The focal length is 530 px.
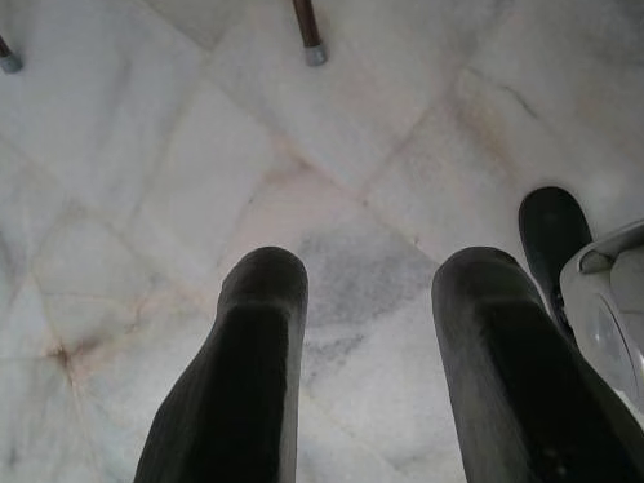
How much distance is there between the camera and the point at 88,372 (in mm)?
756

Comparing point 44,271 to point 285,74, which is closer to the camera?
point 285,74

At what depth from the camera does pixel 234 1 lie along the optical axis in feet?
2.113

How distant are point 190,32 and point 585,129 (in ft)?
1.570

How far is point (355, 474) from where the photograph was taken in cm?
66.4

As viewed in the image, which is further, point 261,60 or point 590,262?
point 261,60

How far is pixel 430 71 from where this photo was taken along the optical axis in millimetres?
599

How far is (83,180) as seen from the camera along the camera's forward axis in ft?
2.379

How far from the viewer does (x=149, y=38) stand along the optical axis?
26.68 inches

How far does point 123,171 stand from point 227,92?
179 millimetres

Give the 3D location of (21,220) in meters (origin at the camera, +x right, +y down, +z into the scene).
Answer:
(-0.430, -0.030, 0.764)

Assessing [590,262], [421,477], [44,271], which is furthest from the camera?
[44,271]

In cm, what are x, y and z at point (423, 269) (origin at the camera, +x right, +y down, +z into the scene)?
(12.0, 3.3, 61.8)

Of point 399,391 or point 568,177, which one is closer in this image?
point 568,177

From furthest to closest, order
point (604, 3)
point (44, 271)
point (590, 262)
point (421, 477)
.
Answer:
point (44, 271)
point (421, 477)
point (604, 3)
point (590, 262)

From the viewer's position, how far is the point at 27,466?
808 mm

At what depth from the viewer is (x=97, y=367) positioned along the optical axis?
0.749 metres

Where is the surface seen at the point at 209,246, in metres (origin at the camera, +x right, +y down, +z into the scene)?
(-0.144, 0.006, 0.681)

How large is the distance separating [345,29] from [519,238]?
1.026 ft

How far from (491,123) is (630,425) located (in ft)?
1.863

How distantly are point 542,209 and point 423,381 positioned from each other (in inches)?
9.52

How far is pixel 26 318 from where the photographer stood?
2.557 feet

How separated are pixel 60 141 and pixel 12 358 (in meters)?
0.336
